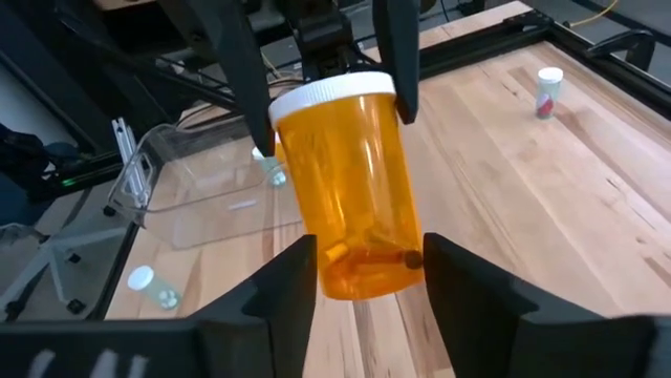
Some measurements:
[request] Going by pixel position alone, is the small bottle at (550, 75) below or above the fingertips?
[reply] The small bottle at (550, 75) appears above the fingertips in the photo.
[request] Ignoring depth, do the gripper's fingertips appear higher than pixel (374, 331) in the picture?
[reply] Yes.
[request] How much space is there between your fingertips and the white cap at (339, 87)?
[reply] 5.0 cm from the fingertips.
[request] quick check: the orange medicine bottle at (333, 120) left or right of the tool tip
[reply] For the orange medicine bottle at (333, 120), it's left.
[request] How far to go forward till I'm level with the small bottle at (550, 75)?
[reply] 35.1 cm ahead.
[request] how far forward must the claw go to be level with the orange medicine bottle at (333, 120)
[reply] Looks like 0.6 cm.
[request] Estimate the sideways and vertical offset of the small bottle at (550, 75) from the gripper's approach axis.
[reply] It's 25.0 cm to the right and 4.0 cm up.
